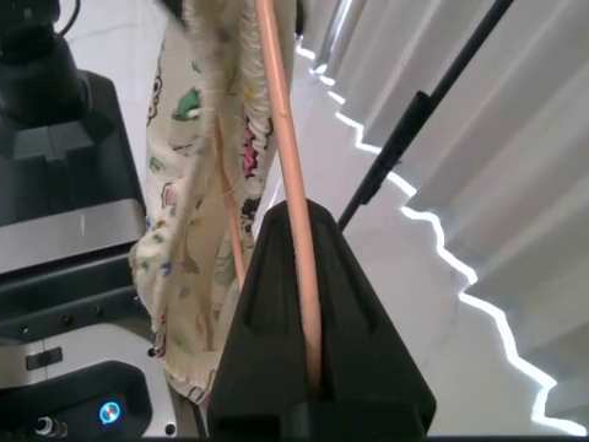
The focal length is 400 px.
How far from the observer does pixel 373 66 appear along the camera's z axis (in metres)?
1.666

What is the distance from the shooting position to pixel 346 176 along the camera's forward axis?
5.355 ft

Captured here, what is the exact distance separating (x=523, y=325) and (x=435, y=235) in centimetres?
41.5

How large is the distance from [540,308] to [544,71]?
705 millimetres

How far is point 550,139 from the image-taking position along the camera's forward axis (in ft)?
3.726

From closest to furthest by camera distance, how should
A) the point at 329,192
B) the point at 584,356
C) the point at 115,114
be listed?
the point at 115,114 → the point at 584,356 → the point at 329,192

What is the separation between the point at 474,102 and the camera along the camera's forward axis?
52.35 inches

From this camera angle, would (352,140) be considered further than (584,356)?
Yes

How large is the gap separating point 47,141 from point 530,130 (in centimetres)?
122.8

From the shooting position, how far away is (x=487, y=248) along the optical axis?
1430 mm

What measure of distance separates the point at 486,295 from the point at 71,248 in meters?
1.402

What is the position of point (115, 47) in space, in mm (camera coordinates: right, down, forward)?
(-818, -799, 1756)

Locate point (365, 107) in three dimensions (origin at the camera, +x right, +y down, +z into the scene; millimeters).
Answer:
(307, -501, 1781)

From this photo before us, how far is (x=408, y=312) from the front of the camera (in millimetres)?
1346

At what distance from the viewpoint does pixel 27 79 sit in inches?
14.20

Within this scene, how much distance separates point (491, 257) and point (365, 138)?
699 mm

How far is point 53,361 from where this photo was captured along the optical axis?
0.997 feet

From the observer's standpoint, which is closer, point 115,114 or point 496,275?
point 115,114

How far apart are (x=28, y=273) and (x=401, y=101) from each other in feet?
4.864

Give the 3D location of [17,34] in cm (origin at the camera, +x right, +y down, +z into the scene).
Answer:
(-24.5, -16.5, 33.0)

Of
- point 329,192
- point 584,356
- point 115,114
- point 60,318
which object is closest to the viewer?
point 60,318

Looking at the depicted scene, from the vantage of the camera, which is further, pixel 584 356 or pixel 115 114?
pixel 584 356

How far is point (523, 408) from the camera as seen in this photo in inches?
48.87
